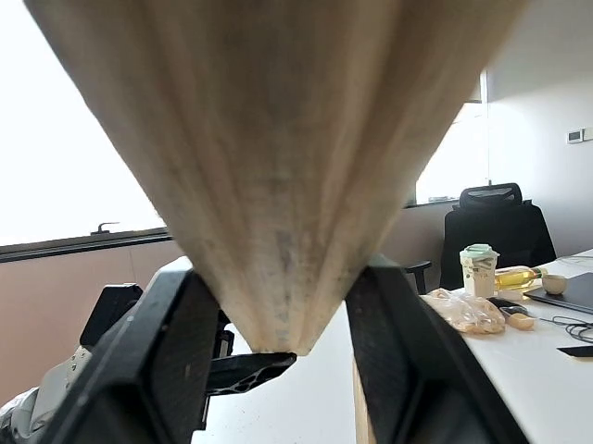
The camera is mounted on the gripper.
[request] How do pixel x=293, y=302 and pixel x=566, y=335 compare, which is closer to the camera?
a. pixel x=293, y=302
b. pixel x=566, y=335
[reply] a
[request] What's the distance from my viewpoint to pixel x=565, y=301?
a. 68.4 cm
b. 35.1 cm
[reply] a
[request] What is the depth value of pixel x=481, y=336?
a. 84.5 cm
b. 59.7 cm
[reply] b
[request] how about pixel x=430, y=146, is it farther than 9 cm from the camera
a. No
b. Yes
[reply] a
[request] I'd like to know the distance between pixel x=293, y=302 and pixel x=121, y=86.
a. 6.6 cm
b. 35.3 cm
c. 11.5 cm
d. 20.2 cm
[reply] a
